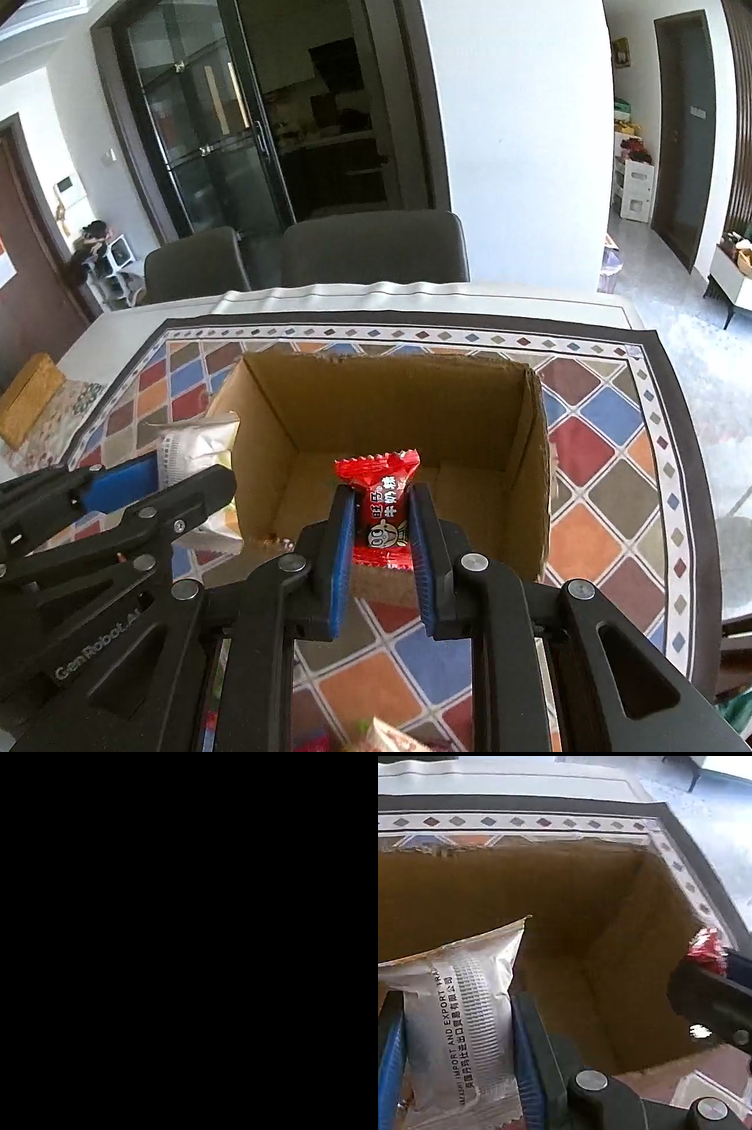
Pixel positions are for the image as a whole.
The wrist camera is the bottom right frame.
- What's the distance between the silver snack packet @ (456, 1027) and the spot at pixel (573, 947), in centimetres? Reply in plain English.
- distance from the silver snack packet @ (456, 1027) to the spot at pixel (573, 947) is roughly 25 cm
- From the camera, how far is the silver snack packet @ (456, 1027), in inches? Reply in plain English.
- The silver snack packet @ (456, 1027) has a depth from the camera of 4 in.
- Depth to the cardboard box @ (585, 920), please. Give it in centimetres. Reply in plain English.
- The distance from the camera to the cardboard box @ (585, 920) is 32 cm.
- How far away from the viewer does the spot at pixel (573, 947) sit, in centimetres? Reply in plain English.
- The spot at pixel (573, 947) sits 35 cm from the camera.
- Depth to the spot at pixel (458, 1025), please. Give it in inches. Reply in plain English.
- Seen from the camera, the spot at pixel (458, 1025) lies at a depth of 4 in.
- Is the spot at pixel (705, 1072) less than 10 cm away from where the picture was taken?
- no
